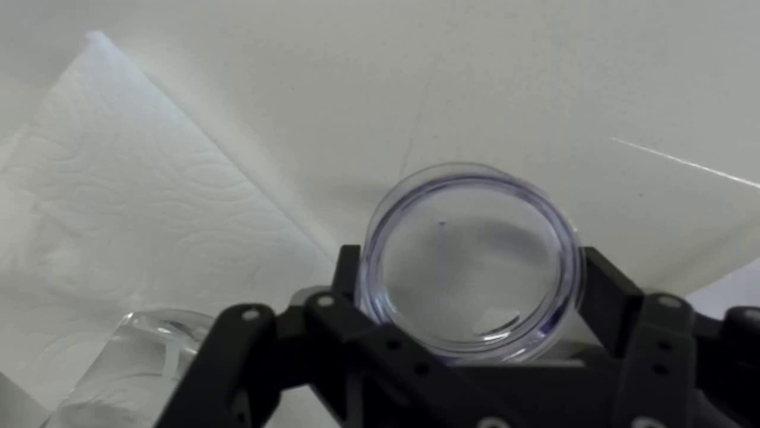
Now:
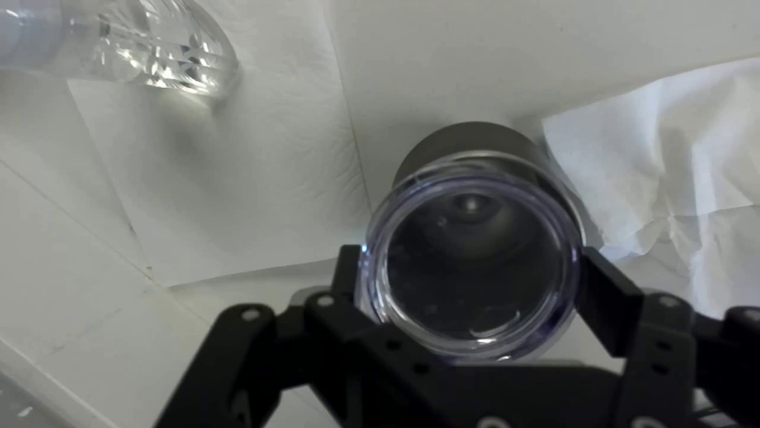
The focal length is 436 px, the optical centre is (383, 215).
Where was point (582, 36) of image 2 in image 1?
[666, 196]
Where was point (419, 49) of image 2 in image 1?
[470, 272]
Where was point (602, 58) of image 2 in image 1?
[701, 210]
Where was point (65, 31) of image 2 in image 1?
out of view
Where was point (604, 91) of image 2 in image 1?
[717, 243]
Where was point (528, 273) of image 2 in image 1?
moved
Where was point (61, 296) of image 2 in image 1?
out of view
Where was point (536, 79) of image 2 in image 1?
[627, 258]
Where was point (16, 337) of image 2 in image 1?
out of view
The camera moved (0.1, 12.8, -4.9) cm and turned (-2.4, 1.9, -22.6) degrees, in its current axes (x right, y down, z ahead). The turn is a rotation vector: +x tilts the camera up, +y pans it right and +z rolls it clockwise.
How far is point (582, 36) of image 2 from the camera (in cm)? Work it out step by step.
Same point in image 1: (666, 196)
Lens distortion: small
Without the rotation = (666, 196) rotated by (2.4, -1.9, 22.6) degrees = (635, 284)
Shift in y = 284 - 36 = 248 px
Pixels from centre = 284 - 215 = 69 px
Depth = (focal length * move down - pixels from centre * move ahead) / shift = (436 * 12.8 - 69 * (-4.9)) / 248 = (5580.8 - (-338.1)) / 248 = 5918.9 / 248 = 23.9 cm
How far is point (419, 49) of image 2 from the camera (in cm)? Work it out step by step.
Same point in image 1: (470, 272)
Lens distortion: small
Without the rotation = (470, 272) rotated by (2.4, -1.9, 22.6) degrees = (430, 280)
Shift in y = 280 - 49 = 231 px
Pixels from centre = 280 - 215 = 65 px
Depth = (focal length * move down - pixels from centre * move ahead) / shift = (436 * 12.8 - 65 * (-4.9)) / 231 = (5580.8 - (-318.5)) / 231 = 5899.3 / 231 = 25.5 cm
